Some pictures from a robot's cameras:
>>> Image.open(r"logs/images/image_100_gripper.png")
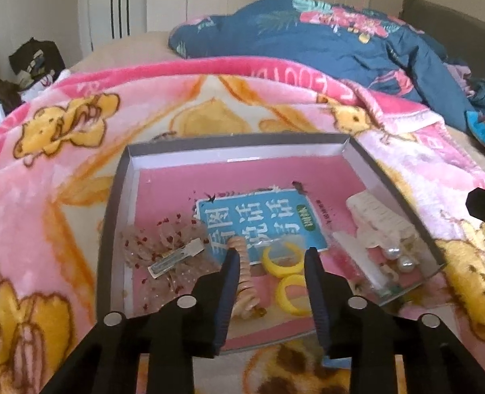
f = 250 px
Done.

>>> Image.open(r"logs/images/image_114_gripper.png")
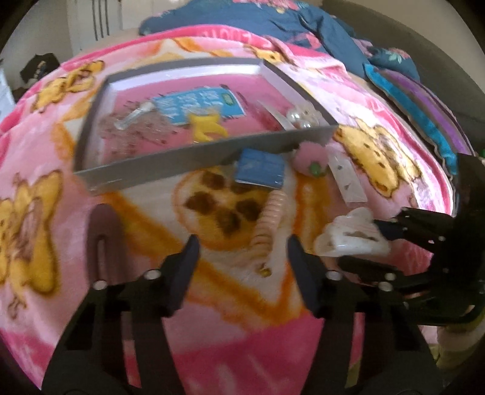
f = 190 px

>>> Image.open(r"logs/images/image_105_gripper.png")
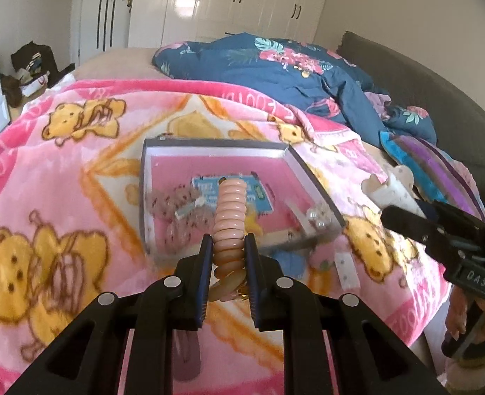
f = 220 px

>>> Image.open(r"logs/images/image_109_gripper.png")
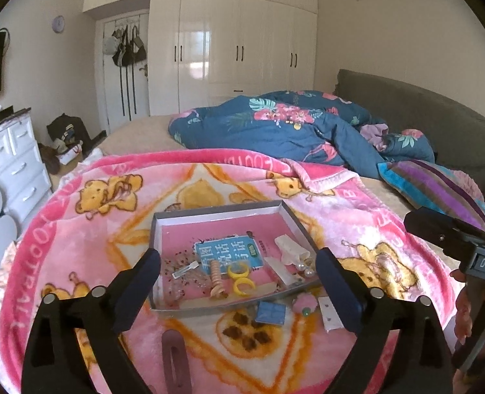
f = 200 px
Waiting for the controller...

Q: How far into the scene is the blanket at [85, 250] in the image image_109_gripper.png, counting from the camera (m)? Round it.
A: 0.32 m.
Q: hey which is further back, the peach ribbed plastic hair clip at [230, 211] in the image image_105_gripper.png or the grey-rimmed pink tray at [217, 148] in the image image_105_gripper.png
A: The grey-rimmed pink tray.
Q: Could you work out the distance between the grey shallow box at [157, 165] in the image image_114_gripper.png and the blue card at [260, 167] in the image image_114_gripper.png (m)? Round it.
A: 0.09 m.
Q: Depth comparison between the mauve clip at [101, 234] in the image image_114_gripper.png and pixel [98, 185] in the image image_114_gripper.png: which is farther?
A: Pixel [98, 185] in the image image_114_gripper.png.
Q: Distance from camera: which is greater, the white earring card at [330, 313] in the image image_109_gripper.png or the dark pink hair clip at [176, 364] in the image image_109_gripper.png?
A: The white earring card.
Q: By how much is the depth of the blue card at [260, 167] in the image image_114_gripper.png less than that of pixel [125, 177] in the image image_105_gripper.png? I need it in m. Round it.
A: 0.15 m.
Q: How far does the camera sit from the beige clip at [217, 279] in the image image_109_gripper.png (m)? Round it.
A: 0.31 m.
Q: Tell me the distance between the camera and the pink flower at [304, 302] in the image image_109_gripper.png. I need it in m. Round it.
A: 0.27 m.
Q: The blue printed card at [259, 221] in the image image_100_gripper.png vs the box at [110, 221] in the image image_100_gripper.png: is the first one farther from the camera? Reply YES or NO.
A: YES.
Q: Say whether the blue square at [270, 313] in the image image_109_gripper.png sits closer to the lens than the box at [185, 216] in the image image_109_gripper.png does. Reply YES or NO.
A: YES.
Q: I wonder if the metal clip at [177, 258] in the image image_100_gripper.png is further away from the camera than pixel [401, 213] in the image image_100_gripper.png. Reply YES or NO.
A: NO.
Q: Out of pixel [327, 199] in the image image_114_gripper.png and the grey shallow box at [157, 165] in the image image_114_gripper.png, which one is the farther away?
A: Pixel [327, 199] in the image image_114_gripper.png.
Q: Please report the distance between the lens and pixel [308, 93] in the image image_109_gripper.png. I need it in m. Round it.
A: 1.13 m.
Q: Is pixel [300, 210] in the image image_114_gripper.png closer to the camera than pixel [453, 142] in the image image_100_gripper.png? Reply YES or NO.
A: YES.
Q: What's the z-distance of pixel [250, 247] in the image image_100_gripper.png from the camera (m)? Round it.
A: 0.23 m.
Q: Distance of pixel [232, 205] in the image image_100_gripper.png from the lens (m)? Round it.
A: 0.26 m.
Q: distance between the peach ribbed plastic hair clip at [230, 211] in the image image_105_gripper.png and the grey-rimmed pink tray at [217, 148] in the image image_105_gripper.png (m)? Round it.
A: 0.31 m.
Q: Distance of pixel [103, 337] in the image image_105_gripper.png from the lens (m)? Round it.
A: 0.04 m.
